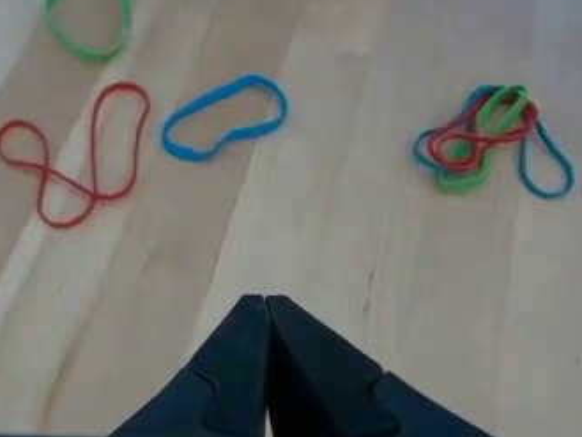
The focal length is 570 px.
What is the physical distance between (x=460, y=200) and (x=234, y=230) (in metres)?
0.121

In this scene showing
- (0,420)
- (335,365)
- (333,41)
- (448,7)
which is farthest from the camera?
(448,7)

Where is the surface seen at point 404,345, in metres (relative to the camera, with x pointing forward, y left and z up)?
(0.277, -0.051, -0.059)

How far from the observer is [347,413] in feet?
0.217

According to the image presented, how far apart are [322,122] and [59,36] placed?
15.7cm

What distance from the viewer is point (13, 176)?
27.1 centimetres

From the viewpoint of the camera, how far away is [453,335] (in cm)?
28.4

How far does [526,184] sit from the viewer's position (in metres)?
0.330

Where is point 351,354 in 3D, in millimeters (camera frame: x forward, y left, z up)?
(82, -8, -19)

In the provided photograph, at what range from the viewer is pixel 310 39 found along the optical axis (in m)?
0.345

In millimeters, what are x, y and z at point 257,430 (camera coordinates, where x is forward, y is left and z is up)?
(61, 4, -23)

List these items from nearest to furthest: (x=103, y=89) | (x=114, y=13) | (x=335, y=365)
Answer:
1. (x=335, y=365)
2. (x=103, y=89)
3. (x=114, y=13)

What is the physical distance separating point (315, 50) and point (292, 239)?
0.122 meters

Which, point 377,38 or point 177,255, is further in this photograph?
point 377,38

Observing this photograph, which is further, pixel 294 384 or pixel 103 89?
pixel 103 89

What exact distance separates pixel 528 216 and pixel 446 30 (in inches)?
4.96

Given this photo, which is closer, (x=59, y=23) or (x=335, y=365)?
(x=335, y=365)

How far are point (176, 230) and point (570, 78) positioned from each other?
0.255 meters

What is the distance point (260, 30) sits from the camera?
0.341m

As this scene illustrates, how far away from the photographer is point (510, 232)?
0.315m

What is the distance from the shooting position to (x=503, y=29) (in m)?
0.377

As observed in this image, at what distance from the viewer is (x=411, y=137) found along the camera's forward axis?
32.9 cm

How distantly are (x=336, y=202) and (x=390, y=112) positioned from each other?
0.222 feet
